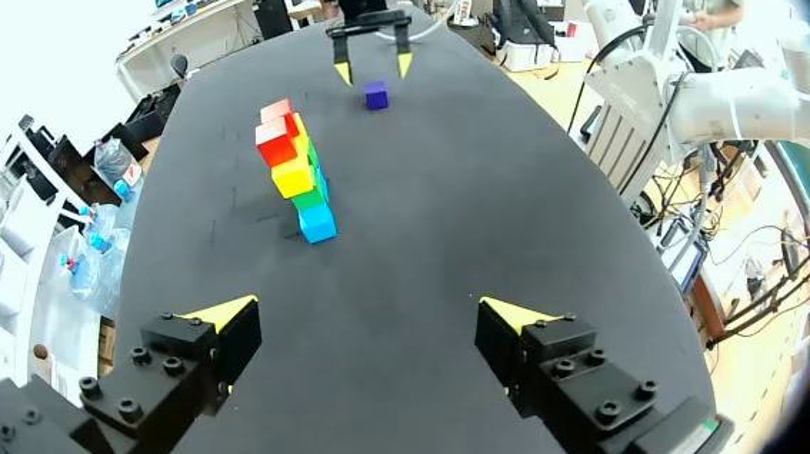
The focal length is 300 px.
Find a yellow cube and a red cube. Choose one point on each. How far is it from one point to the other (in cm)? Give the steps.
Yellow cube: pixel (293, 177), depth ~ 26.7 cm
Red cube: pixel (272, 136), depth ~ 25.5 cm
Gap across the image ~ 4.1 cm
Depth gap = 26.7 - 25.5 = 1.2 cm
Distance = sqrt(gap across the image**2 + depth gap**2) = sqrt(4.1**2 + 1.2**2) = 4.3 cm
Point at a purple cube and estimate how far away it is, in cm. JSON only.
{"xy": [376, 92], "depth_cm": 42.3}
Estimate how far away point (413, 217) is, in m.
0.32
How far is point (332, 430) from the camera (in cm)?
19.6
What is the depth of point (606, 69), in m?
0.44
